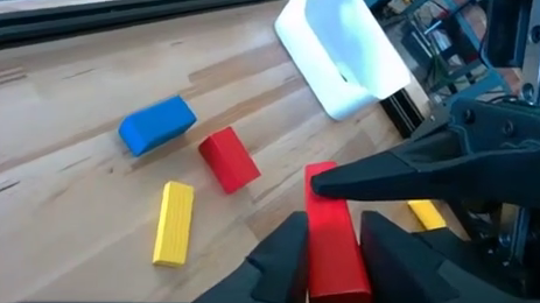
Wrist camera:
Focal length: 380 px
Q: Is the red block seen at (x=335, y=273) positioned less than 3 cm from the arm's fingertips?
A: yes
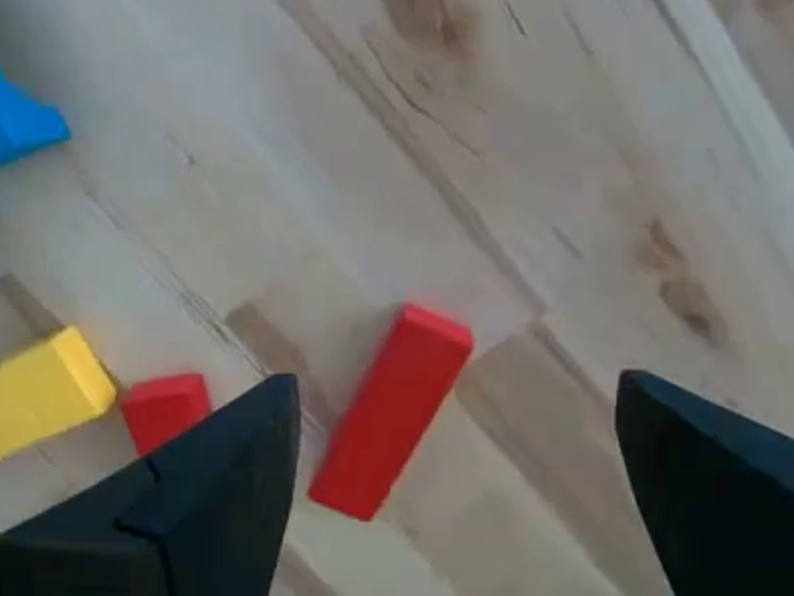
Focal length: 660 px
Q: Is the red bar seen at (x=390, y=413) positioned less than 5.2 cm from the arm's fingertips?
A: no
